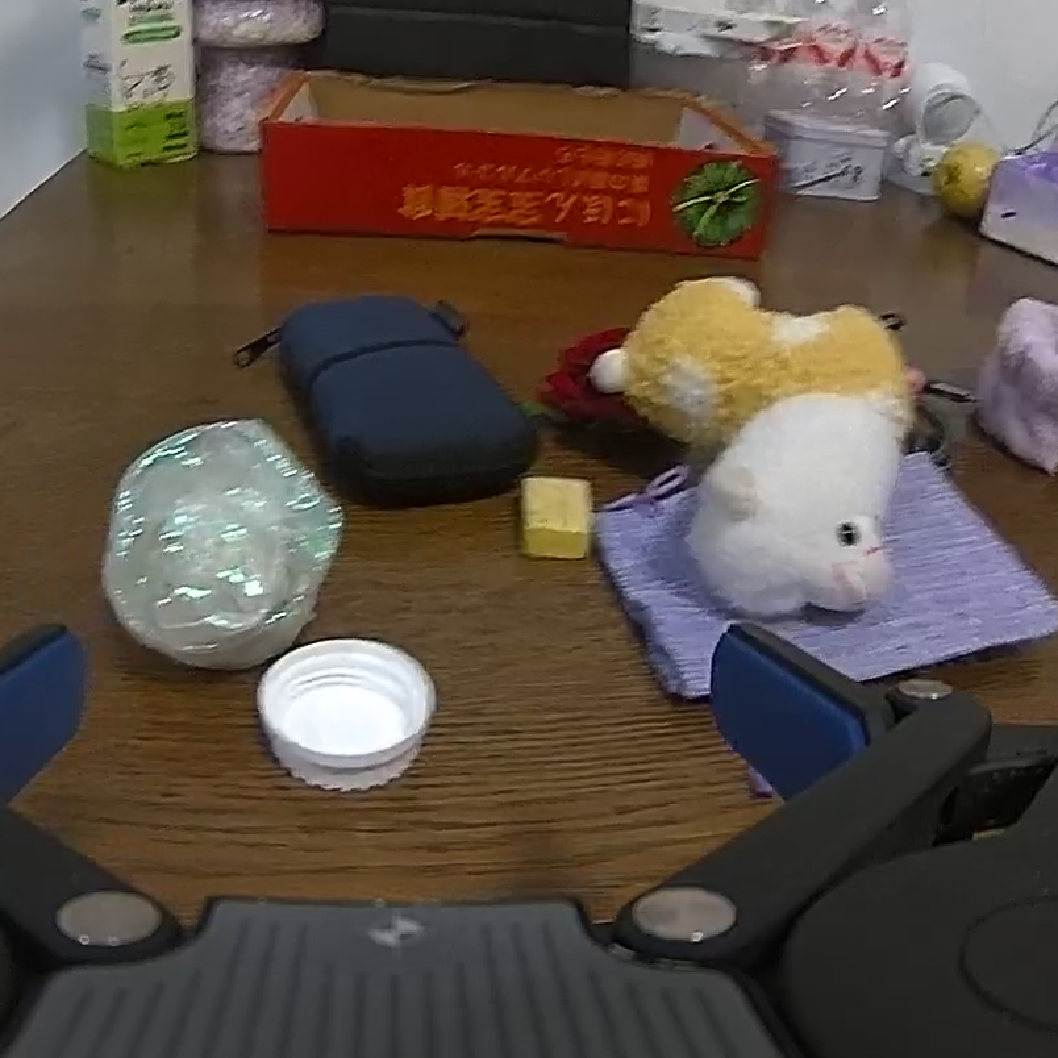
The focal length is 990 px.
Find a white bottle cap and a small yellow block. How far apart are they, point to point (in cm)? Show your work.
White bottle cap: at (346, 712), depth ≈ 22.8 cm
Small yellow block: at (557, 517), depth ≈ 31.3 cm
Difference across the image ≈ 7.3 cm
Depth difference = 31.3 - 22.8 = 8.5 cm
Distance = √(difference across the image² + depth difference²) = √(7.3² + 8.5²) = 11.2 cm
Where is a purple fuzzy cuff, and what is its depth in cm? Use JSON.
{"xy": [1046, 399], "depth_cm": 35.9}
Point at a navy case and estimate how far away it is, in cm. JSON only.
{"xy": [396, 399], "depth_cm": 35.0}
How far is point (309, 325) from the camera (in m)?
0.41
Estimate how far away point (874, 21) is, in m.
0.84
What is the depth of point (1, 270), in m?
0.54
